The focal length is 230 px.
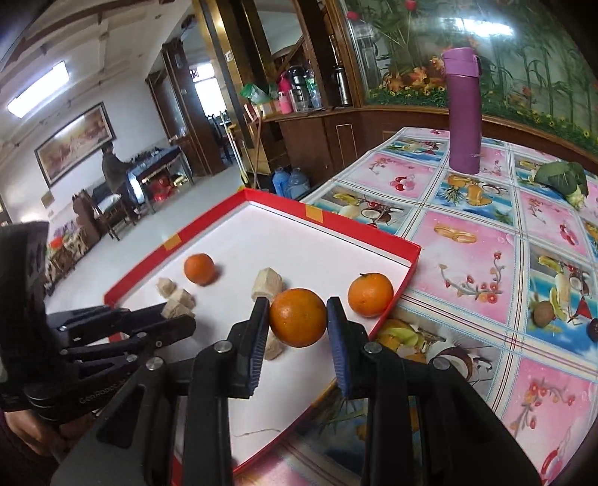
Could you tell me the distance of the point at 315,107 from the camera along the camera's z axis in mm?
1437

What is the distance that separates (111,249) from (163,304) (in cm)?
340.1

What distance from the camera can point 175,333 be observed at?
5.68 inches

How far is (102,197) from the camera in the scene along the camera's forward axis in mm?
2894

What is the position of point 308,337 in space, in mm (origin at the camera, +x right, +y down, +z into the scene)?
(6, 46, 111)

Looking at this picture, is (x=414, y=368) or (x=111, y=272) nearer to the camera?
(x=414, y=368)

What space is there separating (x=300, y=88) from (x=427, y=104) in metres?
0.980

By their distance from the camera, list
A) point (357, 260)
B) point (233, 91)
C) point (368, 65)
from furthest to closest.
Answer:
1. point (233, 91)
2. point (368, 65)
3. point (357, 260)

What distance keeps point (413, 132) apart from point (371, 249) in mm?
464

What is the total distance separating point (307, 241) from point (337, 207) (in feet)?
0.272

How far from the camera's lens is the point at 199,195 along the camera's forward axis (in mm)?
2927

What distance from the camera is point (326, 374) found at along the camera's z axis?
143mm

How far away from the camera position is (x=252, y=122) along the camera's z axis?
1.774m

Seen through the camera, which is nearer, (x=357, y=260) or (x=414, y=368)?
(x=414, y=368)

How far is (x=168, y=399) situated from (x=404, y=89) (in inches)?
58.20

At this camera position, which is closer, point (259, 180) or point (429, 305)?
point (429, 305)

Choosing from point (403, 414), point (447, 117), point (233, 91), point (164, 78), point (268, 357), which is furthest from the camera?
point (164, 78)

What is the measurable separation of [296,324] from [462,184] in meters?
0.345

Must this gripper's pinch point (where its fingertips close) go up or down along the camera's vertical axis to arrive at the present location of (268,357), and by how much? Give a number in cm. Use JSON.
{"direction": "down", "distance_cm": 4.4}

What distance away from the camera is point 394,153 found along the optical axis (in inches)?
16.25

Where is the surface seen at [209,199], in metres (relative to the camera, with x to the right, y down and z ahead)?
(-1.093, -0.589, 2.701)

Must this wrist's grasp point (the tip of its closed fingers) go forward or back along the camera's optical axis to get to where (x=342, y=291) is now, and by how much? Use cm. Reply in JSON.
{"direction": "forward", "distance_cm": 6.6}

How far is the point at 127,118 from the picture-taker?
320.6cm

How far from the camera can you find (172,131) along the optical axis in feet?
12.573

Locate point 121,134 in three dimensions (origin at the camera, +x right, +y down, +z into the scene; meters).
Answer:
(-3.548, -2.290, 3.237)

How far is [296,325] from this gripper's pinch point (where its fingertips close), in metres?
0.019

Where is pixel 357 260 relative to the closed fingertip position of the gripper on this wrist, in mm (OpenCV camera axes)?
(58, -23, 89)
